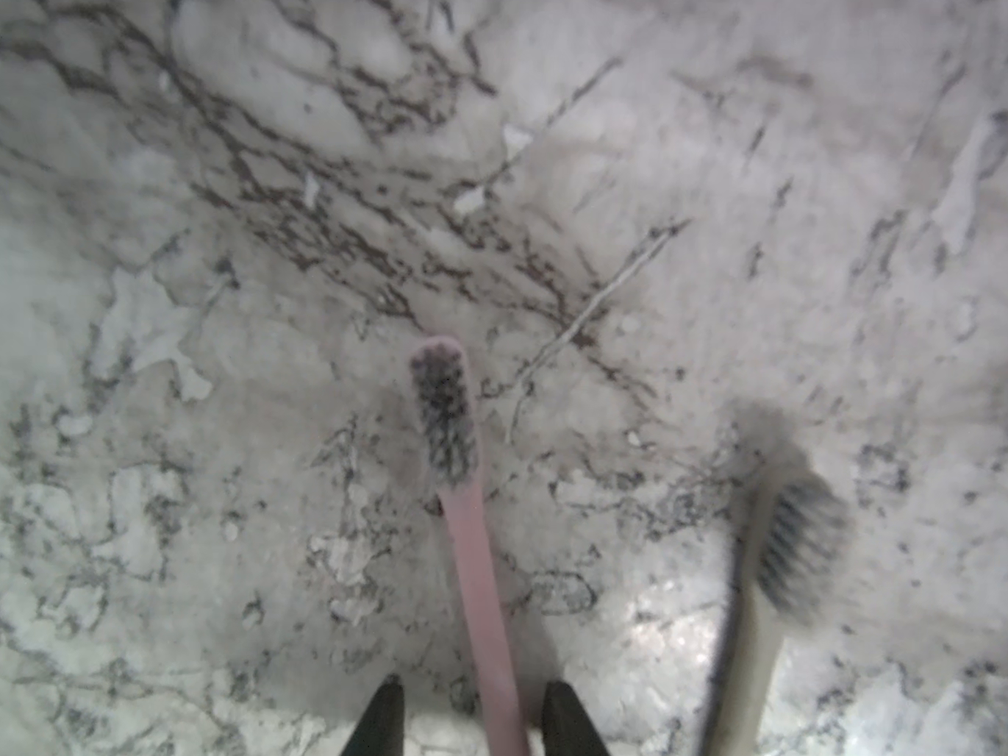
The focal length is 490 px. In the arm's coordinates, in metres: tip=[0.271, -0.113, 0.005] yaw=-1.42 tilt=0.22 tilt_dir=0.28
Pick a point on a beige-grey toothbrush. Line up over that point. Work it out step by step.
Beige-grey toothbrush: pixel (743, 705)
Where the gripper would land: (463, 707)
Gap right in the picture: about 0.050 m
Gap up in the picture: about 0.005 m
Picture right, in the arm's axes = (cos(yaw), sin(yaw)) = (cos(-1.42), sin(-1.42)) = (0.150, -0.989)
Picture up, in the arm's axes = (-sin(yaw), cos(yaw)) = (0.989, 0.150)
Move = gap right * picture right + gap up * picture up = 0.050 * (0.150, -0.989) + 0.005 * (0.989, 0.150) = (0.012, -0.049) m
Goal = tip + move = (0.271, -0.113) + (0.012, -0.049) = (0.283, -0.162) m
Length of the move = sqrt(0.012^2 + (-0.049)^2) = 0.050 m
Lined up already (within 0.02 m)? 0.050 >= 0.02, so no
